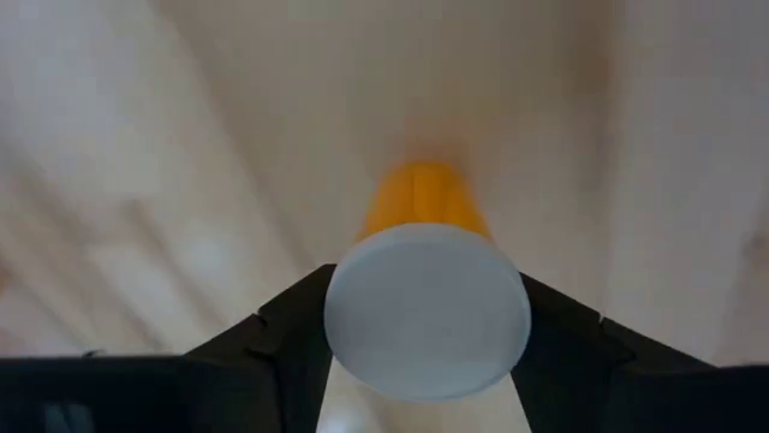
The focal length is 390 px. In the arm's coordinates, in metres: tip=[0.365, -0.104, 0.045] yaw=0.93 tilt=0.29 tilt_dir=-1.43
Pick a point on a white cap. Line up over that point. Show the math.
White cap: at (427, 312)
Spot straight below the gripper: (423, 288)
Offset right in the image ≈ 0.004 m
Offset up in the image ≈ 0.017 m, ignoring height (the point only appears below the landing spot because of the viewpoint)
Image right, in the arm's axes = (cos(yaw), sin(yaw)) = (cos(0.93), sin(0.93)) = (0.598, 0.802)
Image up, in the arm's axes = (-sin(yaw), cos(yaw)) = (-0.802, 0.598)
Move = offset right × image right + offset up × image up = 0.004 × (0.598, 0.802) + 0.017 × (-0.802, 0.598) = (-0.011, 0.013) m
New position = tip + move = (0.365, -0.104) + (-0.011, 0.013) = (0.354, -0.091) m
Length of the move = √((-0.011)² + 0.013²) = 0.017 m
Lined up before the move (within 0.02 m)? 0.017 < 0.02, so yes
